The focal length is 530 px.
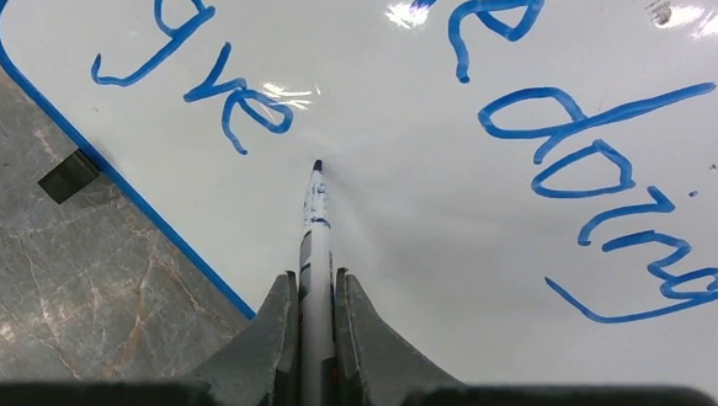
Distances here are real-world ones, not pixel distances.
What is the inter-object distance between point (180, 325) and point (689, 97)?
8.83 inches

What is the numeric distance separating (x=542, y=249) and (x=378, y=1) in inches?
3.83

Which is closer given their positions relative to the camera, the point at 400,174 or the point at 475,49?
the point at 475,49

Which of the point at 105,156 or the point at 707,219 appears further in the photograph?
the point at 105,156

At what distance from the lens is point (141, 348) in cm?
25.0

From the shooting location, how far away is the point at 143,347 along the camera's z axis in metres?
0.250

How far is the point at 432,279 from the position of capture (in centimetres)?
20.3

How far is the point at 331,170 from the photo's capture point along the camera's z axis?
190mm

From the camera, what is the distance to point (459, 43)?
0.514 feet

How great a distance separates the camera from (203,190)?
0.211 m

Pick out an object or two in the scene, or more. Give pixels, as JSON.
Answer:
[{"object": "marker", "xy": [314, 224]}]

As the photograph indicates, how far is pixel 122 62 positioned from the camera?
18.9cm

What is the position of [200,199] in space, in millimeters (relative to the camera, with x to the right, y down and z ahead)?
(-65, -1, 214)

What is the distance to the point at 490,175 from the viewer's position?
6.90 inches

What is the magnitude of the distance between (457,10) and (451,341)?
12.8 cm

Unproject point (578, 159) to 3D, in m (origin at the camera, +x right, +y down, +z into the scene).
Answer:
(0.066, -0.013, 0.165)

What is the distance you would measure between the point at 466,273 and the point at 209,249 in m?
0.108

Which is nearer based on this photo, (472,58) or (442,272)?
(472,58)
